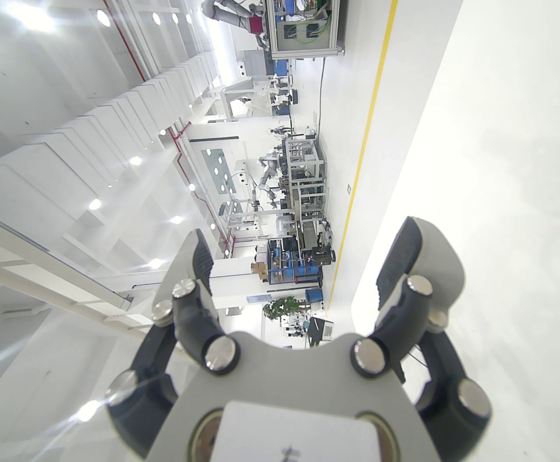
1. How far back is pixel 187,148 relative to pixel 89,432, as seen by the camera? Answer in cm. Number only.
246
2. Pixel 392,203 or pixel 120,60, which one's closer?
pixel 392,203
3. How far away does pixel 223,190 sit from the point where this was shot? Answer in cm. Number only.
684
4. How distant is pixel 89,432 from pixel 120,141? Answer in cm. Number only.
546
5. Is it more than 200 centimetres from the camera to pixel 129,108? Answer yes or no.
Yes.
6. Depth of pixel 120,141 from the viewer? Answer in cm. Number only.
375
